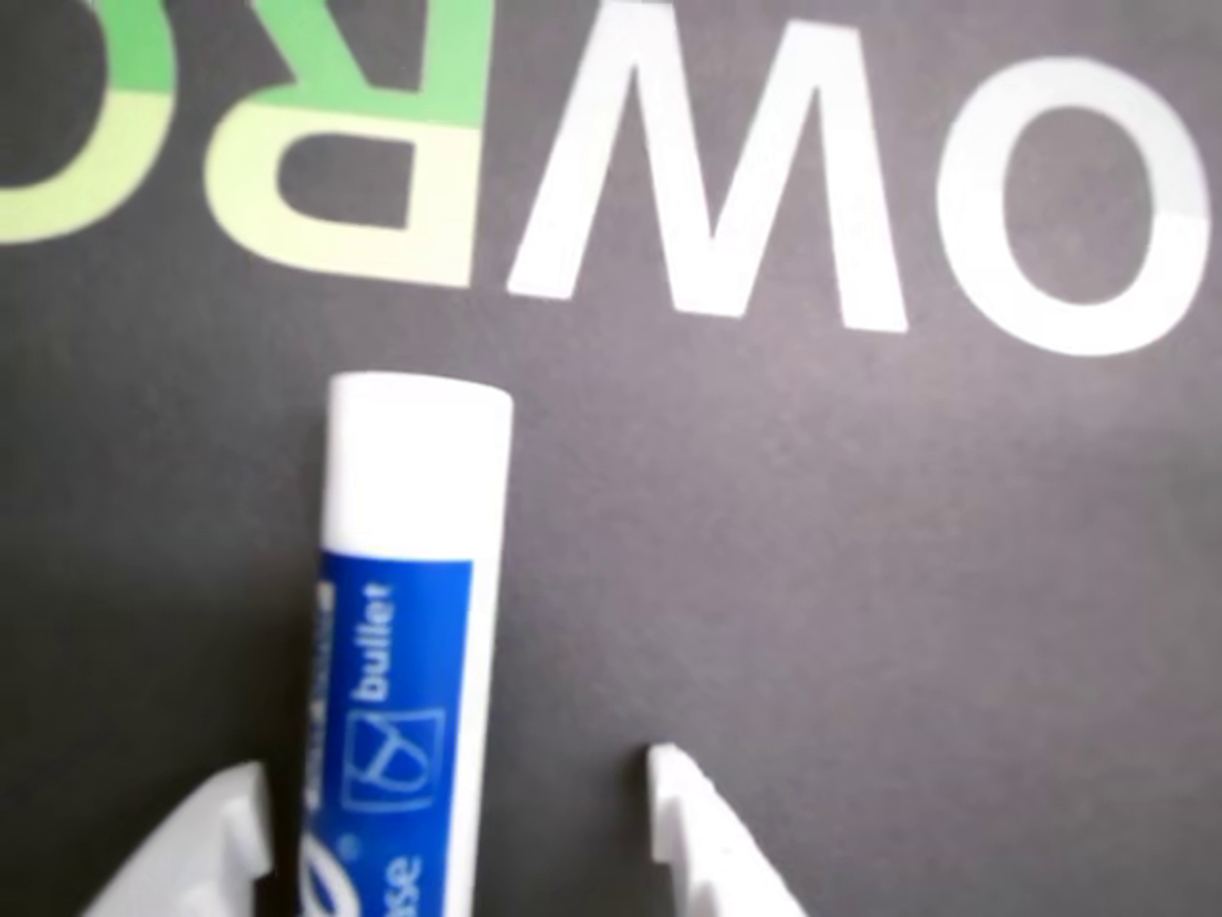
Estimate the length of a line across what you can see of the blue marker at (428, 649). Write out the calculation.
Real span ~ 1.7 cm
Edges: (316, 642), (492, 654)
Apparent span = sqrt((492 - 316)**2 + (654 - 642)**2) = 176 px
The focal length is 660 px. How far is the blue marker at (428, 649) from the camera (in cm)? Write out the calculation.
Distance = focal length * real span / apparent span = 660 * 1.7 / 176 = 6.4 cm
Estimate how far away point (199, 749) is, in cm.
8.2
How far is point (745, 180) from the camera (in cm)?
8.6
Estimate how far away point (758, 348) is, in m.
0.086
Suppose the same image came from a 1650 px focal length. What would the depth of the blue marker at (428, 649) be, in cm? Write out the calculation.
Distance = focal length * real span / apparent span = 1650 * 1.7 / 176 = 15.9 cm
